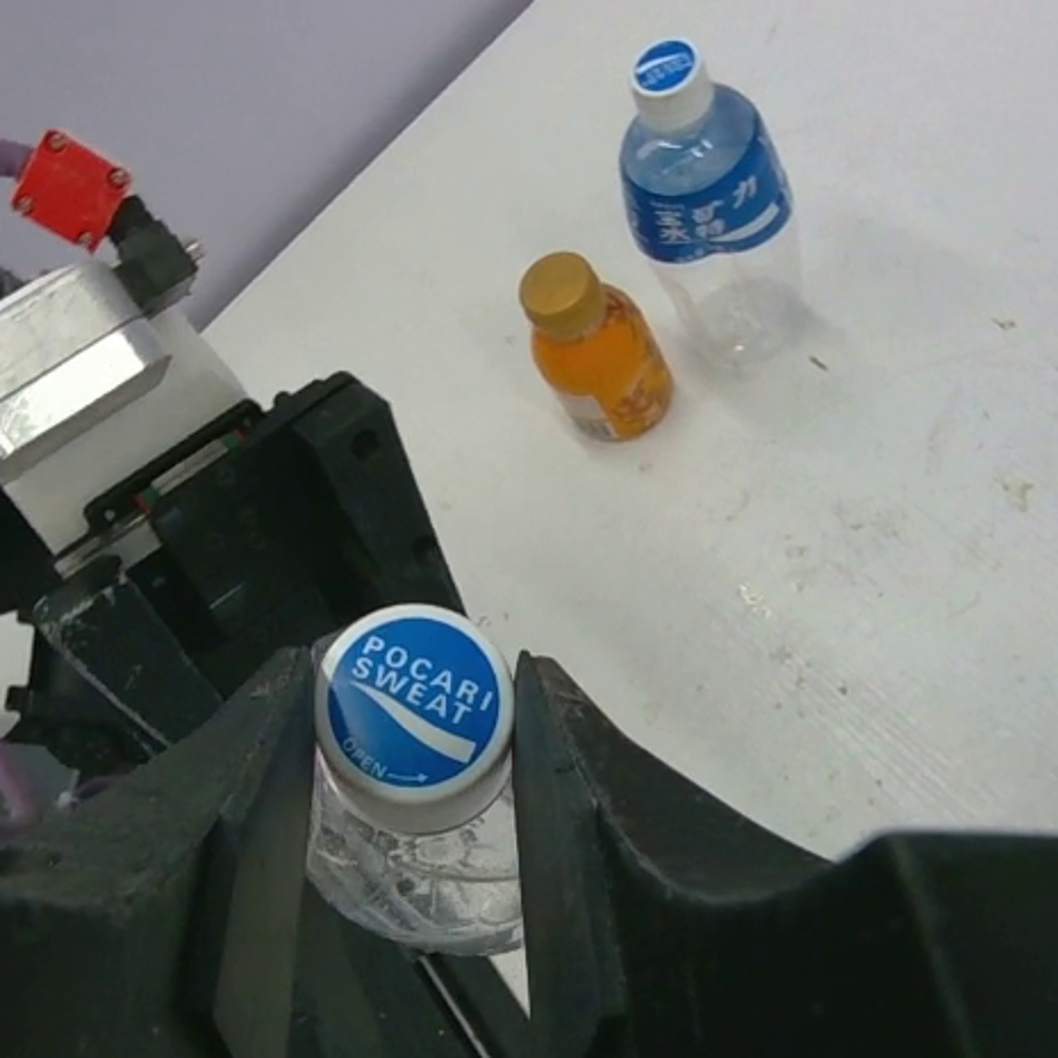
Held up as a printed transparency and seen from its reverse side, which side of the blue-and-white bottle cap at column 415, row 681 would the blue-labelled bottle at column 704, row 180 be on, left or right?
Left.

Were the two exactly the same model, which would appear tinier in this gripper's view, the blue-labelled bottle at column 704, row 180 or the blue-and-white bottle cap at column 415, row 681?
The blue-labelled bottle.

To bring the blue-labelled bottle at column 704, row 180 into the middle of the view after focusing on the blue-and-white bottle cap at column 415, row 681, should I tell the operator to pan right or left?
Right.

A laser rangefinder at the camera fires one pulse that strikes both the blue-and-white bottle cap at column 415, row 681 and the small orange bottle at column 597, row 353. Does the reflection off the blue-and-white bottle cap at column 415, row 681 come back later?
No.

